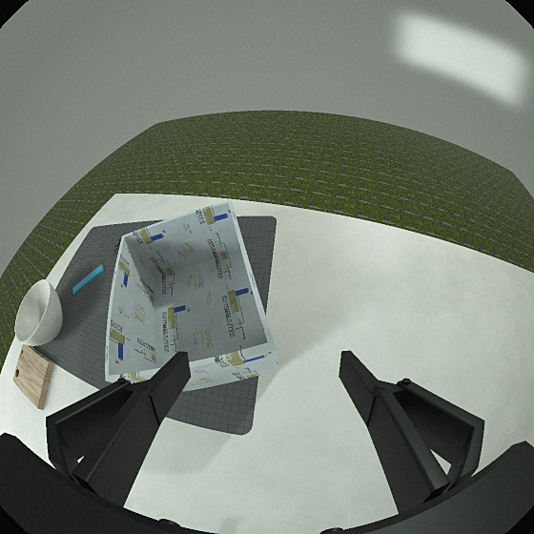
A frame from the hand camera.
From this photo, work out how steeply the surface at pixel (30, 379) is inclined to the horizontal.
About 0 deg

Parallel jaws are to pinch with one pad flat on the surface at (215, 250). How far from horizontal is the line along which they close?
About 0 deg

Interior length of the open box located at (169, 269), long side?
About 19.5 cm

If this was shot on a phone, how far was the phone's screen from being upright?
About 53 deg

